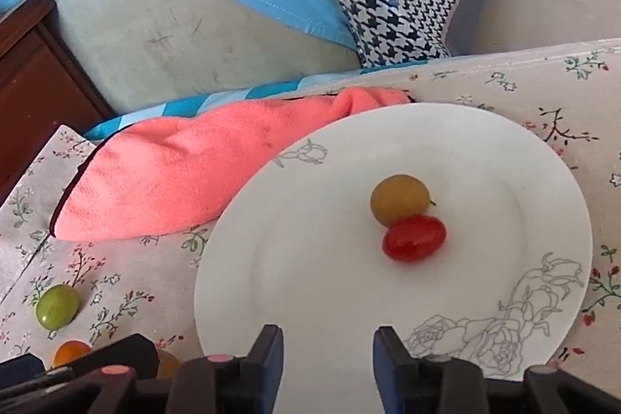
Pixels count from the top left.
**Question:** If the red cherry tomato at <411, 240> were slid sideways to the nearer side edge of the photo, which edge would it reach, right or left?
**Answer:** right

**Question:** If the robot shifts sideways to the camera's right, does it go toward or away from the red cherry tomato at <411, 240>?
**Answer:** toward

